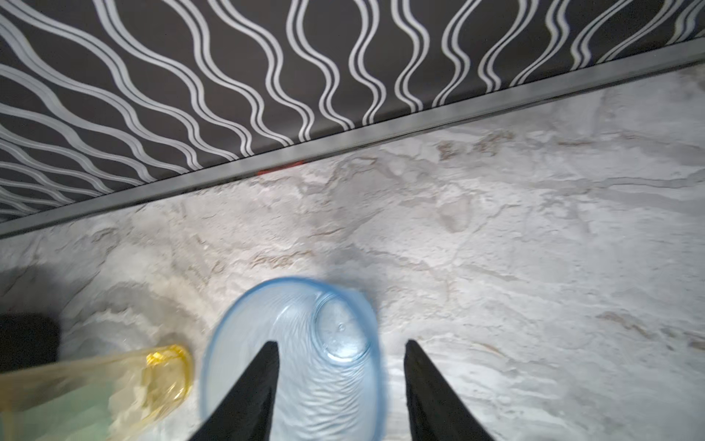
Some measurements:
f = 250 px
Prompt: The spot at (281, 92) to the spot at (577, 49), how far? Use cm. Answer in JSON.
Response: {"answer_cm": 28.2}

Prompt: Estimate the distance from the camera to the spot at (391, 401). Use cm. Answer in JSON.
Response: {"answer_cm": 21.4}

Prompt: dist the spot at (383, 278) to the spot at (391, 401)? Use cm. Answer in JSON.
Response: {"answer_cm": 9.8}

